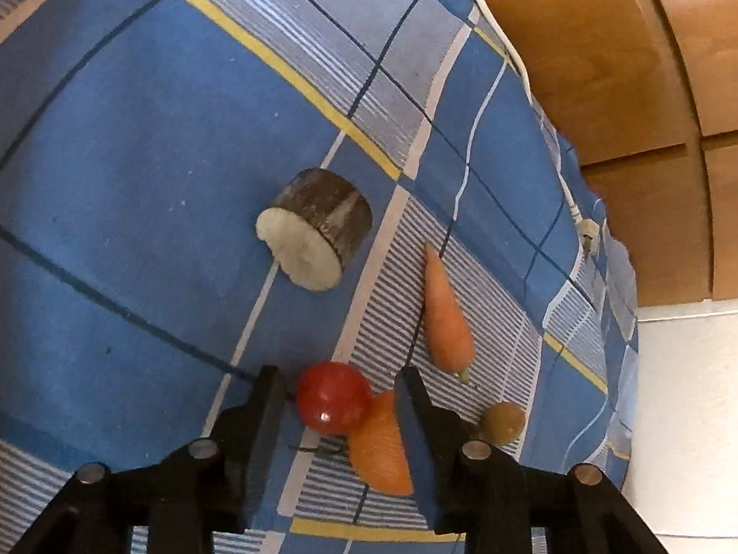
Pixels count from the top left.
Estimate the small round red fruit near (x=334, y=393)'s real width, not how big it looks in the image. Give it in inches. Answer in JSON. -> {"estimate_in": 1.0}
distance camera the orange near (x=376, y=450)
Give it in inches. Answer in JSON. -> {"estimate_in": 4.7}
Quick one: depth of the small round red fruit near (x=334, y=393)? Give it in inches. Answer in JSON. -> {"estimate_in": 4.7}
